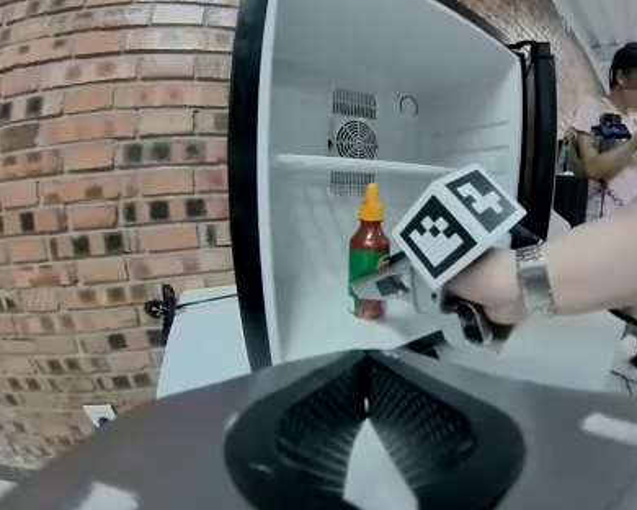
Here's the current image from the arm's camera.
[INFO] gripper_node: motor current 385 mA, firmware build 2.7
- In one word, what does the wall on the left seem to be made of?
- Brick
- distance from camera to the surface at (154, 177)? Answer in a sentence.
- The camera sees the surface at (154, 177) at a depth of 46.4 centimeters.
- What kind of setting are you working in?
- I'm in a room with an exposed brick wall, facing an open, mostly empty fridge.
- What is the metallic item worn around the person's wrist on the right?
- A wristwatch.
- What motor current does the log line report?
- 385 mA
- How far back is the bottle at (369, 250) relative to the surface at (530, 298), as seen by the camera? Answer in a sentence.
- With the surface at (530, 298) set to zero depth, the bottle at (369, 250) sits at 14.8 centimeters.
- Please determine how far apart the surface at (371, 136) and the bottle at (369, 250) are. Answer in a sentence.
- Measured in 3D, the distance from the surface at (371, 136) to the bottle at (369, 250) is 23.3 centimeters.
- How far away does the surface at (201, 299) sit from the point where this was shot? Tell me briefly.
- The camera depth at the surface at (201, 299) is 50.7 centimeters.
